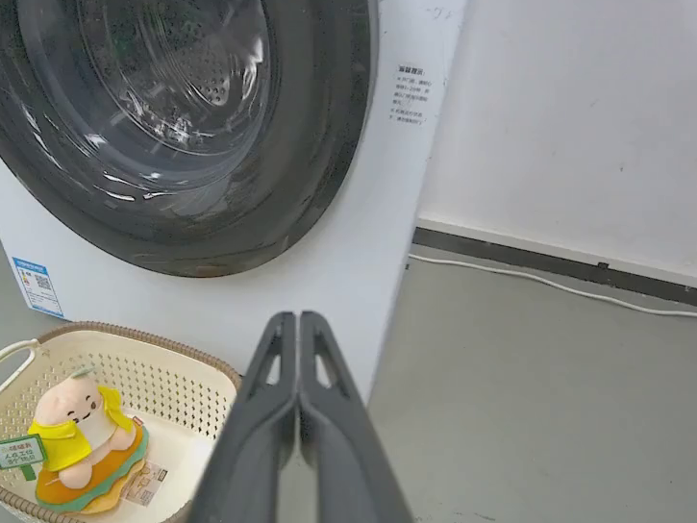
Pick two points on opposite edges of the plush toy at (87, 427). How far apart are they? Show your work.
Physical span ≈ 17.2 cm
Edge pixels: (81, 370), (97, 512)
Span in pixels = √((97 − 81)² + (512 − 370)²) = 143 px
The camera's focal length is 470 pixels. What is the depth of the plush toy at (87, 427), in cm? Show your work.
Distance from the camera = focal length × physical span ÷ span in pixels = 470 × 17.2 ÷ 143 = 56.5 cm
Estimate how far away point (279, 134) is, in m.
0.43
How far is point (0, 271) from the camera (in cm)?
95.9
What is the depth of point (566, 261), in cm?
98.9
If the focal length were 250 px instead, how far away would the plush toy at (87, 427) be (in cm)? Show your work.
Distance from the camera = focal length × physical span ÷ span in pixels = 250 × 17.2 ÷ 143 = 30.1 cm
